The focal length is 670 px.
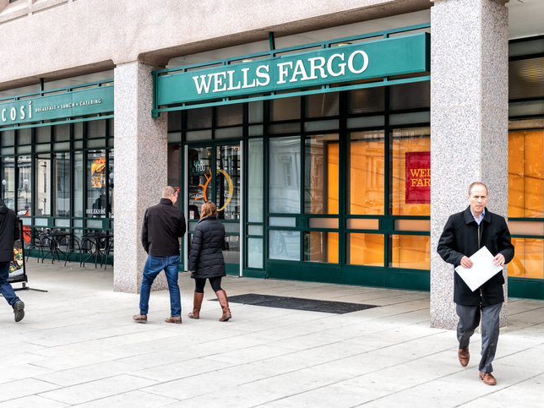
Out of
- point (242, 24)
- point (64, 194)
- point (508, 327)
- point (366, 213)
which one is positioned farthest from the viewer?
point (64, 194)

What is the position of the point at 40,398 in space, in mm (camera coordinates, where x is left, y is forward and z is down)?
(1848, 5394, 1548)

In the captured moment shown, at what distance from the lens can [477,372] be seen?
6.03 metres

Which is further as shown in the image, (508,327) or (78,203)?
(78,203)

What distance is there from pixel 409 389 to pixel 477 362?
126cm

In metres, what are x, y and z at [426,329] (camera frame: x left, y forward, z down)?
(-1.87, 8.14, 1.52)

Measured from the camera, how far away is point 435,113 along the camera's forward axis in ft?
27.0

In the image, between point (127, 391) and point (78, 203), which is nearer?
point (127, 391)

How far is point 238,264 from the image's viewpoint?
45.8 feet

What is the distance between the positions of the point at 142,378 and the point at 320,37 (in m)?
6.63

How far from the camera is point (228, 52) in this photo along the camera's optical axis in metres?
11.9

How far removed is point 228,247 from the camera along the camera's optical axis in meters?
14.1

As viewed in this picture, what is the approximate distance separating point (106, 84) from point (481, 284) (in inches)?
379

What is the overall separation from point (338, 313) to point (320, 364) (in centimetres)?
288

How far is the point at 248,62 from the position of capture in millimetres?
10320

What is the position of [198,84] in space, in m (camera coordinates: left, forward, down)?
(1.22, 11.12, -1.96)

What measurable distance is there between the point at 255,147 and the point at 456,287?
8286mm

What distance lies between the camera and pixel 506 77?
8.31 meters

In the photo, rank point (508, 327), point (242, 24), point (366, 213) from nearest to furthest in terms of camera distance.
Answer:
1. point (508, 327)
2. point (242, 24)
3. point (366, 213)

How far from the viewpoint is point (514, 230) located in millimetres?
10634

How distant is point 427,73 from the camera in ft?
29.3

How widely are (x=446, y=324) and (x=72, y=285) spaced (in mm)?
7479
